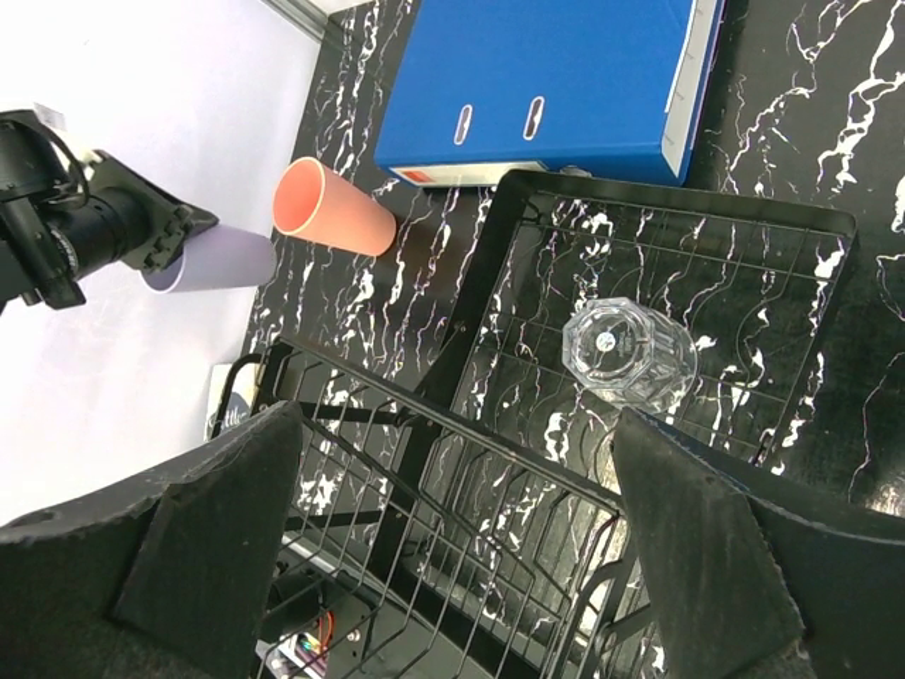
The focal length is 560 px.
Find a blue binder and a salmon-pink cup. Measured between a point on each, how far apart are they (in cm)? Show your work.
Blue binder: at (591, 85), depth ≈ 46.1 cm
Salmon-pink cup: at (318, 208), depth ≈ 57.0 cm
Difference across the image ≈ 26.7 cm
Depth difference = 57.0 - 46.1 = 10.9 cm
Total distance = √(difference across the image² + depth difference²) = √(26.7² + 10.9²) = 28.8 cm
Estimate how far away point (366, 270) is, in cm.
69.6
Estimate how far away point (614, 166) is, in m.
0.462
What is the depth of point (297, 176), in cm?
62.0
